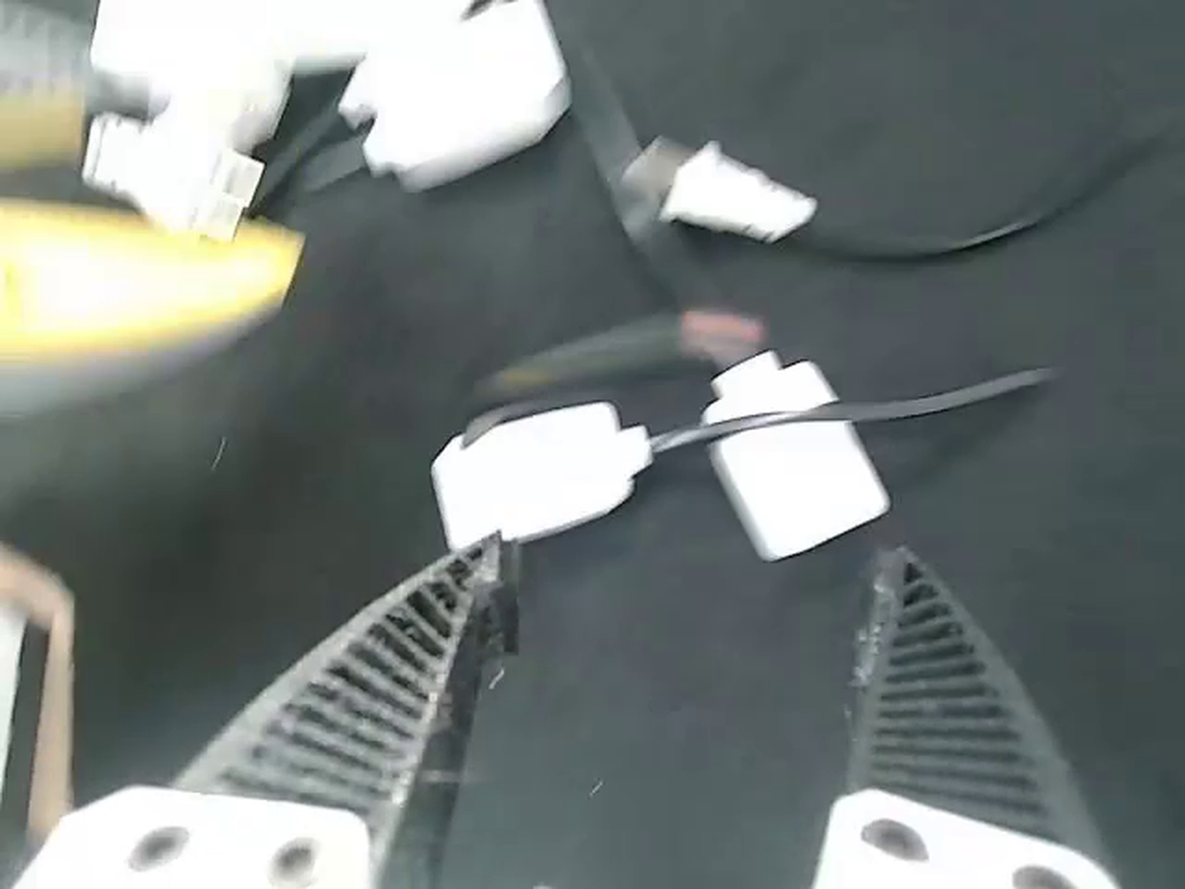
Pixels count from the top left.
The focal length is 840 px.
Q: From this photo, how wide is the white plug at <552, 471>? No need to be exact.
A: The real width of the white plug at <552, 471> is roughly 3 centimetres.
